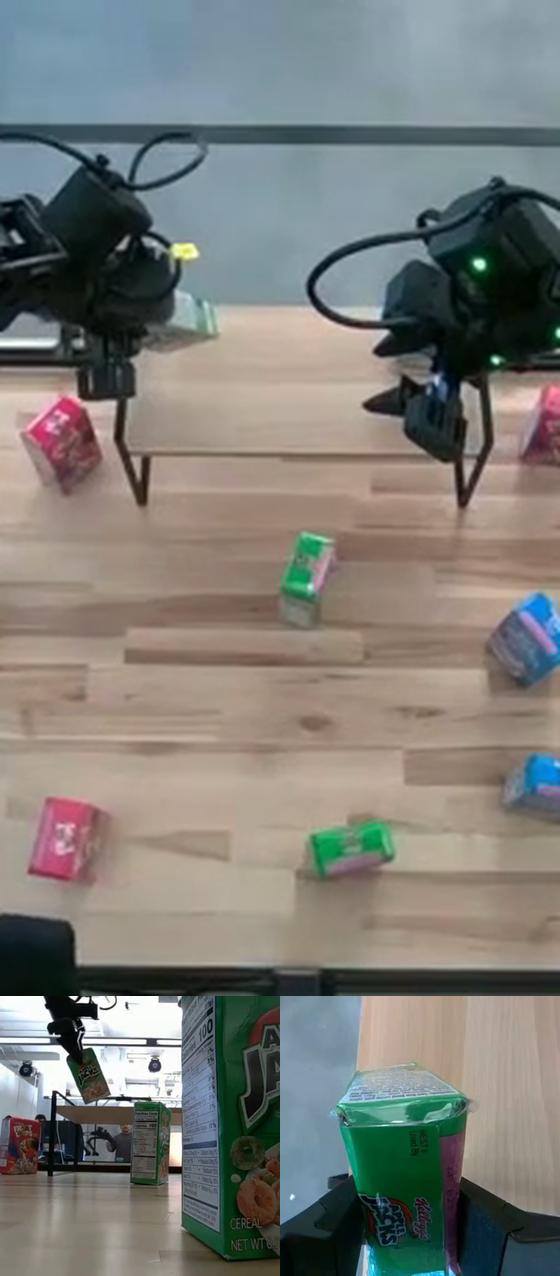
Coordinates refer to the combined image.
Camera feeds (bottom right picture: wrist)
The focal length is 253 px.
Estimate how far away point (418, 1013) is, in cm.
23.4
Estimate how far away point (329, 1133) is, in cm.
150.8
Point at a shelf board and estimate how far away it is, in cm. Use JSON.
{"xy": [507, 1089], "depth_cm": 20.3}
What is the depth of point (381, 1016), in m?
0.250
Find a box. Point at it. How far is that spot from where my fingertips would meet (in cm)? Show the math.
Where the fingertips would meet: pixel (407, 1182), depth ≈ 11.0 cm
Box: pixel (402, 1171), depth ≈ 7.3 cm
Forward = object depth - fingertip depth = 7.3 - 11.0 = -3.7 cm
Right of the fingertips ≈ -0.5 cm
Down from the fingertips ≈ -0.9 cm
Total distance = sqrt(forward^2 + right^2 + down^2) = sqrt((-3.7)^2 + (-0.5)^2 + (-0.9)^2) = 3.8 cm
